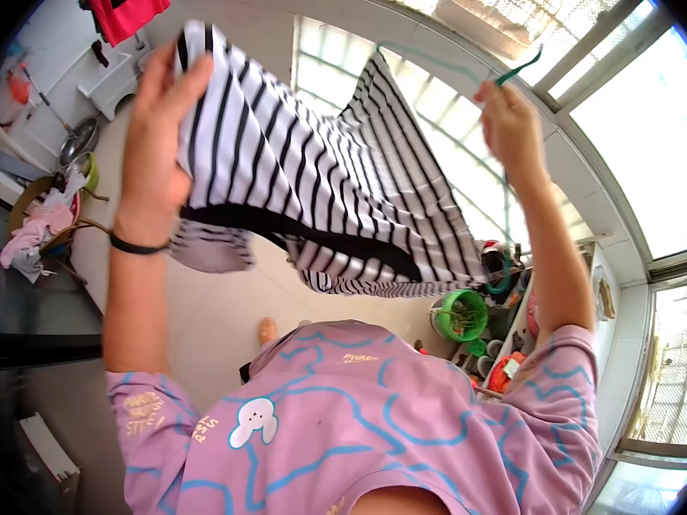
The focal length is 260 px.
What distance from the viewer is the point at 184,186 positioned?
0.181m

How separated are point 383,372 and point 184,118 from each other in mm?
302

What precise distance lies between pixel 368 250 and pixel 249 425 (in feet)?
0.808

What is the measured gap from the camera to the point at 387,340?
0.363 meters

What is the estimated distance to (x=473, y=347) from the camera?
45.48 inches

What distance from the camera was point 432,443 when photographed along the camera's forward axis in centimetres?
16.4

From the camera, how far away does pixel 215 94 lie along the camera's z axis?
0.490 ft

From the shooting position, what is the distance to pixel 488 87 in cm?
21.1

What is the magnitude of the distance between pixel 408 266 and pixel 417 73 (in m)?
0.887

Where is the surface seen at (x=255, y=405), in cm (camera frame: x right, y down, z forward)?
(-9.1, 15.0, 22.7)

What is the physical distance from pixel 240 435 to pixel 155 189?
22.4 centimetres

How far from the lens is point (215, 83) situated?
144 millimetres

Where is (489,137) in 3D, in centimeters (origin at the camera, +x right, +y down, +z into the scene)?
(15.4, -12.9, 22.6)

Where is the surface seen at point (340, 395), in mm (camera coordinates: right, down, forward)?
(-3, 132, 228)

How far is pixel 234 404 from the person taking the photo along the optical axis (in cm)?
23.0

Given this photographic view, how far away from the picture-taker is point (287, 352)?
34.6cm
